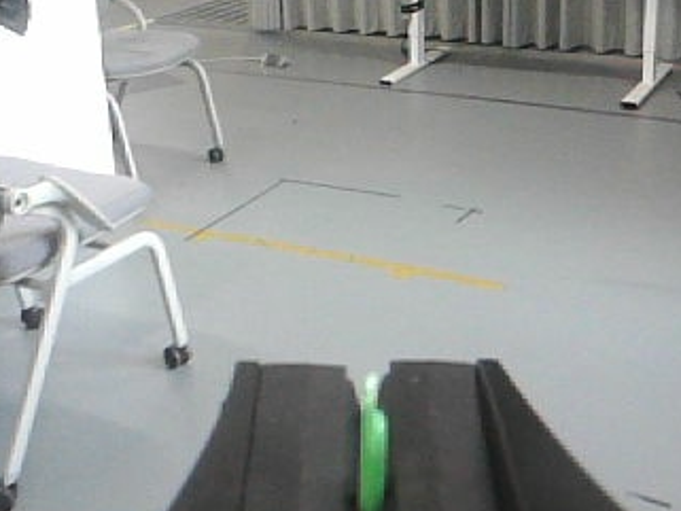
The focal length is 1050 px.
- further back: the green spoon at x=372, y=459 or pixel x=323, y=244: pixel x=323, y=244
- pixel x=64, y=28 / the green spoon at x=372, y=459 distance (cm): 281
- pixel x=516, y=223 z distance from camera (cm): 291
